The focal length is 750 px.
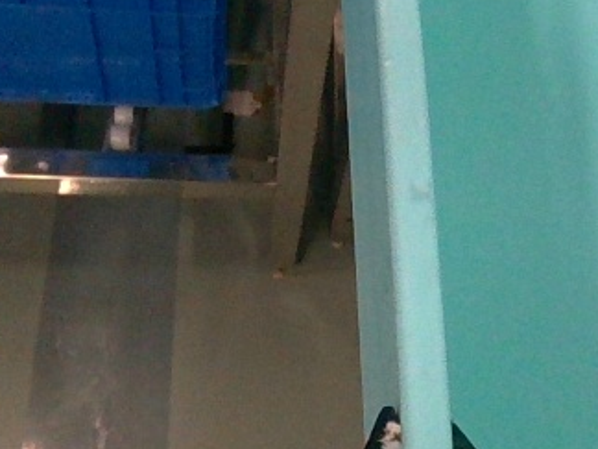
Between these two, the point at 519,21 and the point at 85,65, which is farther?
the point at 85,65

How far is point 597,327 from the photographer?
6.31 inches

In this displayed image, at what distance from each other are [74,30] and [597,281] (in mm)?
731

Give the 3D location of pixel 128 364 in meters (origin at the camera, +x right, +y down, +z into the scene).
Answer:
(-0.233, 0.193, 1.028)

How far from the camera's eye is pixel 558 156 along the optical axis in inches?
6.59

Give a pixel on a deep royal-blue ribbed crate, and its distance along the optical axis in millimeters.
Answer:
(23,0), 774 millimeters

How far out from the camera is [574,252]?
164 millimetres

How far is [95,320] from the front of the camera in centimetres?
105.9

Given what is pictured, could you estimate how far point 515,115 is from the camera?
16.9 cm

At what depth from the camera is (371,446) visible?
0.075 m

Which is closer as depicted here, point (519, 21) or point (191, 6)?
point (519, 21)

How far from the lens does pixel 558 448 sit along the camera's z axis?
0.154 m

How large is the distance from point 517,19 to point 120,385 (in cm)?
92.1

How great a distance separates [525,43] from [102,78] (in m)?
0.725

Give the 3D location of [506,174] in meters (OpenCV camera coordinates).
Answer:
(0.047, -0.011, 0.166)

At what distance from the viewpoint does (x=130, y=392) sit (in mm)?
1004

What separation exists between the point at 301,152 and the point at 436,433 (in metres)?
0.823
